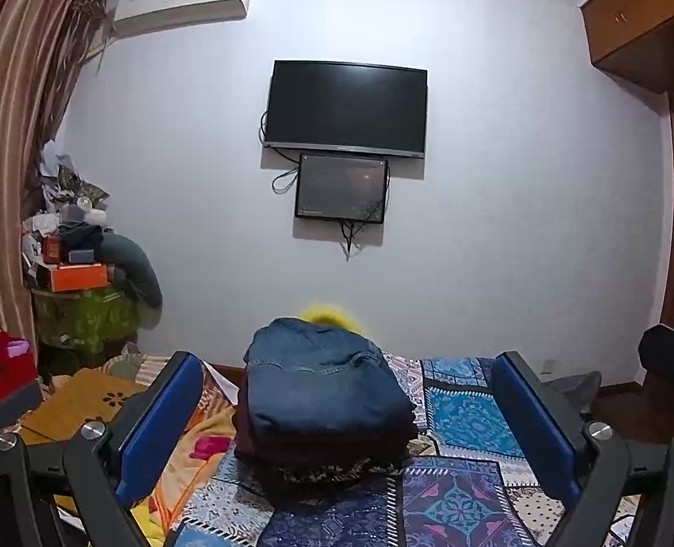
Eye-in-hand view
* **real distance the point at x=99, y=176 to the point at x=604, y=152 (m):** 2.8
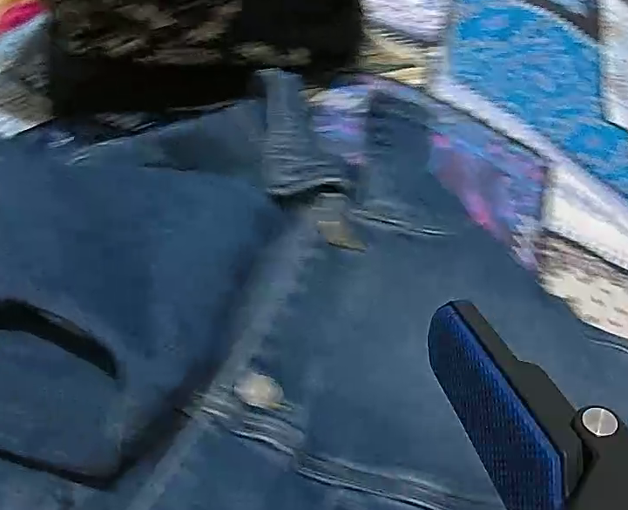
* **real distance the point at x=365, y=122 to the point at x=400, y=17 (m):** 0.3
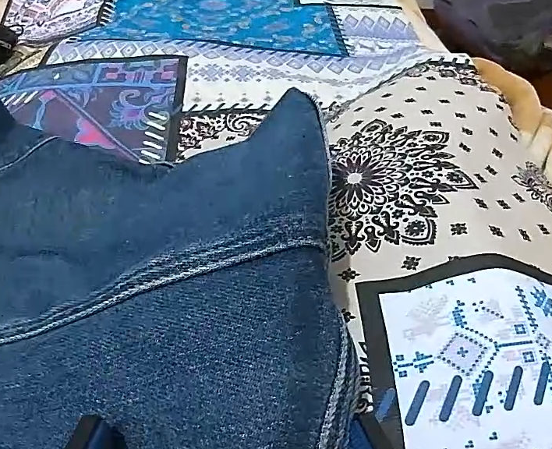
* **real distance the point at x=131, y=390 to the point at x=152, y=78 (m):** 0.3
